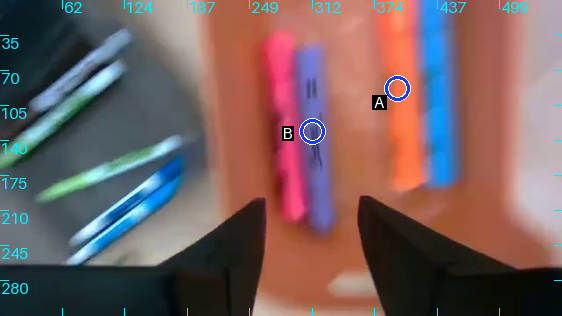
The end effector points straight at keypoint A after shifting 65 mm right and 34 mm up.
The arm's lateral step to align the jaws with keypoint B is 10 mm right.
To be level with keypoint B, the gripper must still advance 92 mm.
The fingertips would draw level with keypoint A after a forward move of 95 mm.
